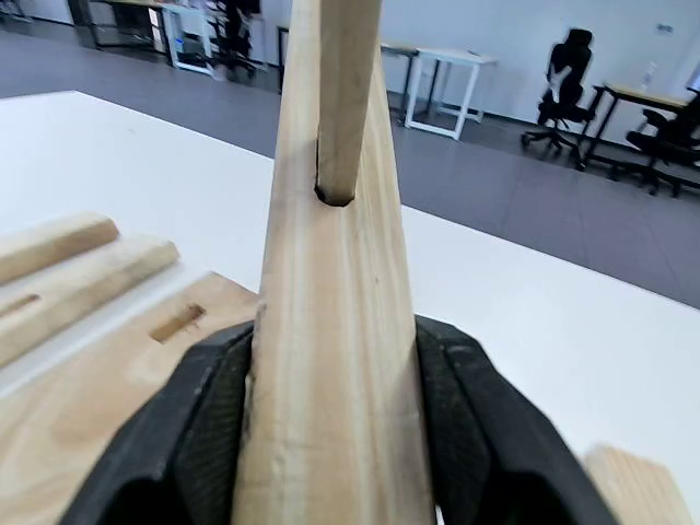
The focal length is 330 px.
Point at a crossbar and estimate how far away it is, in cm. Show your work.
Position in the image: (345, 88)
Edge pixels: (320, 102), (368, 103)
Size in the image = sqrt((368 - 320)^2 + (103 - 102)^2) = 48 px
Real size: about 1.1 cm
Depth = focal length * real size / size in the image = 330 * 1.1 / 48 = 7.6 cm
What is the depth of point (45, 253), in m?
0.264
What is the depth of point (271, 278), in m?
0.088
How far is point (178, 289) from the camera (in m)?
0.260
